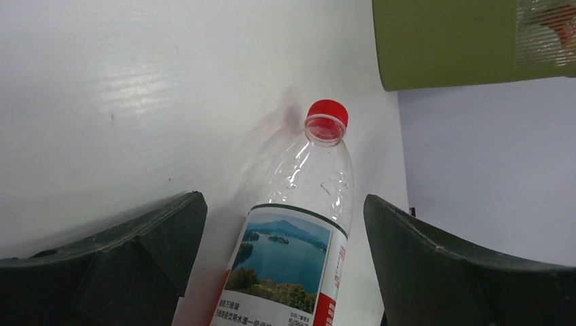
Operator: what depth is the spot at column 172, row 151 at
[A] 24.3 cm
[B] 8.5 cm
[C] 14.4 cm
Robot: C
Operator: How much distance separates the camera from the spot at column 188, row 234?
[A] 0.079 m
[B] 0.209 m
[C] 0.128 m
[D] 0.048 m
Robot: C
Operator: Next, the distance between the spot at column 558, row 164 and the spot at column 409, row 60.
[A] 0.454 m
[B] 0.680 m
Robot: A
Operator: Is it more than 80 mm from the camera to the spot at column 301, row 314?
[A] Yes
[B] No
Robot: A
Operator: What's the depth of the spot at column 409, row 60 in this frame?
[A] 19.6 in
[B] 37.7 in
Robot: A
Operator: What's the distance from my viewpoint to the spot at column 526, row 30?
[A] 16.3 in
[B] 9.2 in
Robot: A
